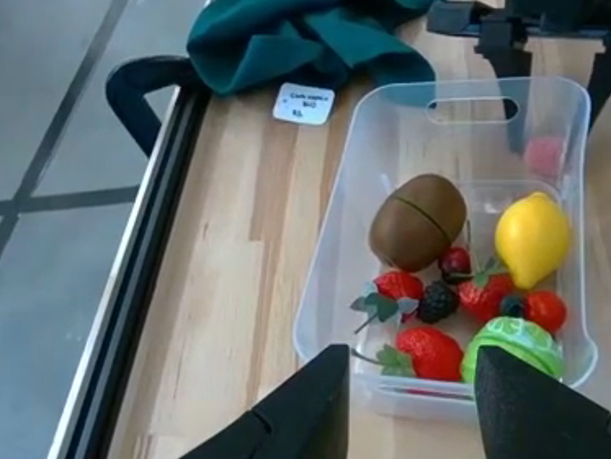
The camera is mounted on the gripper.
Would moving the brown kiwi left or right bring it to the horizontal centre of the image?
Left.
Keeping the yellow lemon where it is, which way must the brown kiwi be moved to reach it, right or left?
Right.
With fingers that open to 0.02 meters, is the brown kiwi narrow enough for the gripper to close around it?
No.
